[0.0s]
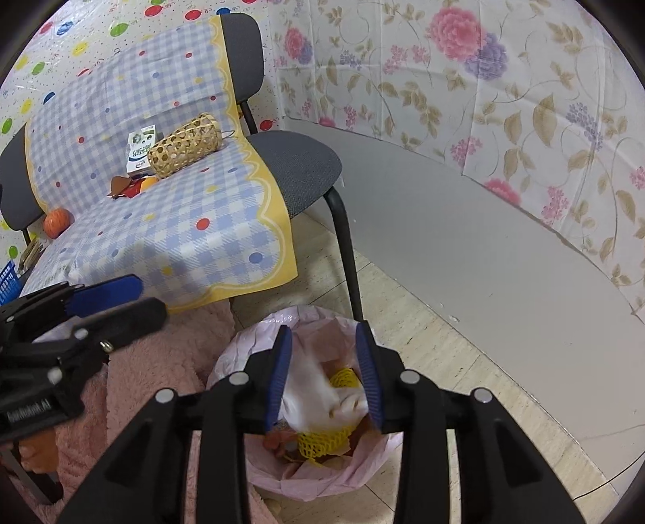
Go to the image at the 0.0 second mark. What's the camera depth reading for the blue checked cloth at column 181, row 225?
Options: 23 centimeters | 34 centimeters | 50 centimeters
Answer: 23 centimeters
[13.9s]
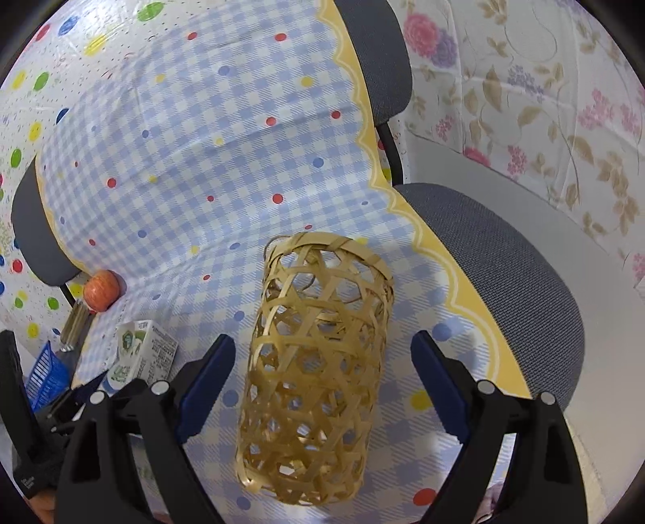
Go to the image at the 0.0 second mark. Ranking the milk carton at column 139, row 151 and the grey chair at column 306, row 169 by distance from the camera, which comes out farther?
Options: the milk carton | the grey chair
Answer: the milk carton
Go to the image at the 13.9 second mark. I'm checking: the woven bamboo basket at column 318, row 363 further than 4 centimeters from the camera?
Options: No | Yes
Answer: Yes
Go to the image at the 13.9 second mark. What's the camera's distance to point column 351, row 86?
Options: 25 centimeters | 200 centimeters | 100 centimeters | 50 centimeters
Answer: 25 centimeters
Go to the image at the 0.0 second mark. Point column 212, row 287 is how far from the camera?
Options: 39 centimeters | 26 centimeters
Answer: 26 centimeters
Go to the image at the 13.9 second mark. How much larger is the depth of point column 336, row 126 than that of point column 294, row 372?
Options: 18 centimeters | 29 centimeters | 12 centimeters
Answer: 18 centimeters
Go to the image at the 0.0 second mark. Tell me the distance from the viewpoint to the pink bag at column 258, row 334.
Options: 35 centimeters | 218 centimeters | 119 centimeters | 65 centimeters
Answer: 35 centimeters
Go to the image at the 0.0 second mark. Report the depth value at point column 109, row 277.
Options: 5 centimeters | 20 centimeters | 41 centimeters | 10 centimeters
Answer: 20 centimeters
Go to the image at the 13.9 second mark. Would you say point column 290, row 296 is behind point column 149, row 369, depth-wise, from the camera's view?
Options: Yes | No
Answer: No
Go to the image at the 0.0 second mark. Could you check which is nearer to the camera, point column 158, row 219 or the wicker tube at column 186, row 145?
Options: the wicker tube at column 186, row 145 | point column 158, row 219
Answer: point column 158, row 219
